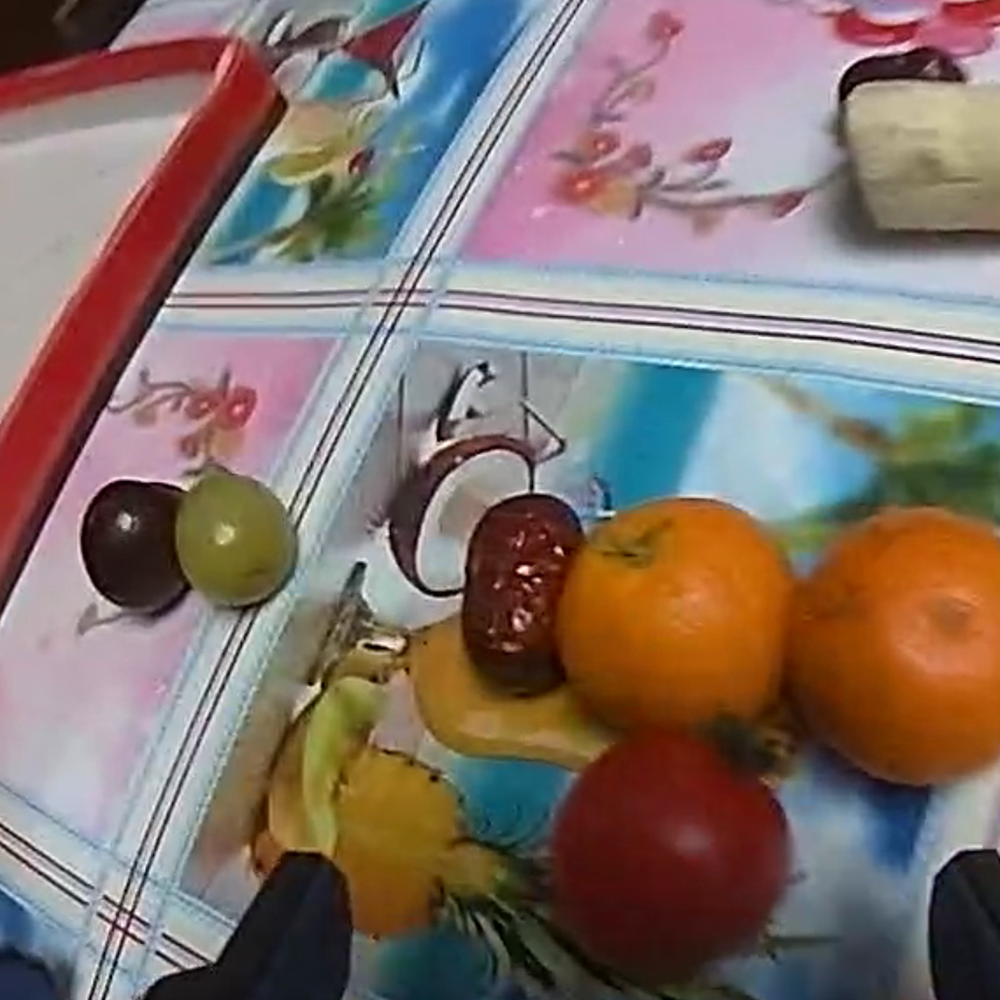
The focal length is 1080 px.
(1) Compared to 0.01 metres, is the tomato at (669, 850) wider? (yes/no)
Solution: Yes.
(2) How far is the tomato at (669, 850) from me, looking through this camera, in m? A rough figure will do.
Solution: 0.13 metres.
